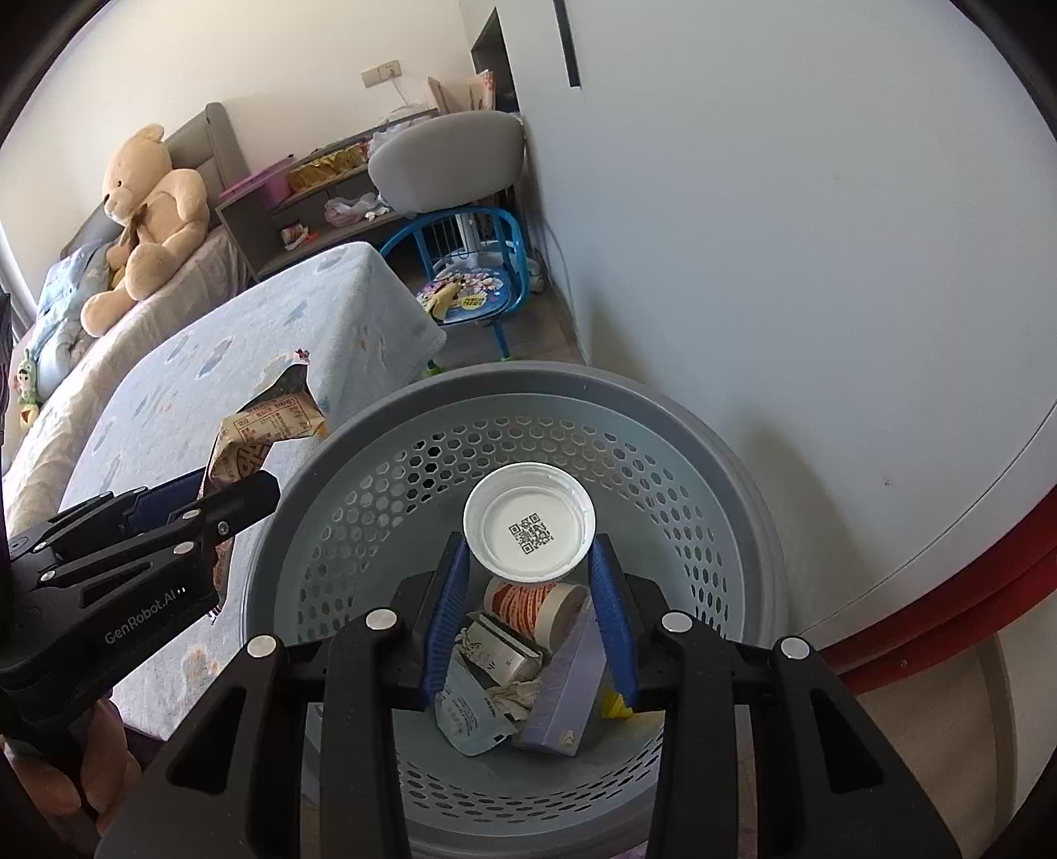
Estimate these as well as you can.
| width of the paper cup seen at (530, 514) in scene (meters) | 0.041 |
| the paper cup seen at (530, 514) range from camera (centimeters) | 13.2 |
